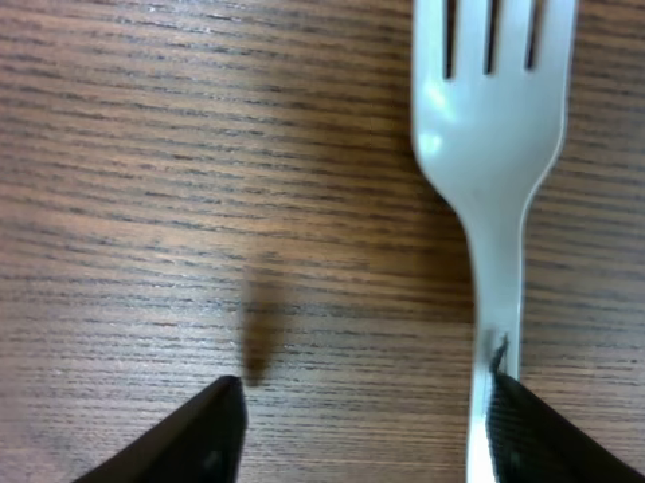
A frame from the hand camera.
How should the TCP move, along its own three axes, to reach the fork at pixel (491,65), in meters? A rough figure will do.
0.02 right, 0.07 up, 0.01 forward
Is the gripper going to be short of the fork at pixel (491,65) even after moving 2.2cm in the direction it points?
no
